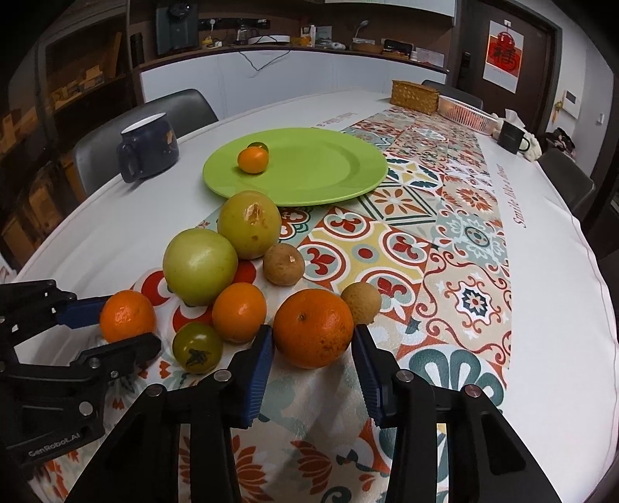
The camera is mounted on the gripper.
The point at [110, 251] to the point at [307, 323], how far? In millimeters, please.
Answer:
About 232 mm.
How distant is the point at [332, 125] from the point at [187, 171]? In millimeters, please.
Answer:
About 298 mm.
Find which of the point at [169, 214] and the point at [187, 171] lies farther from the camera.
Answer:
The point at [187, 171].
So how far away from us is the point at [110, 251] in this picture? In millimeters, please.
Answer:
About 186 mm.
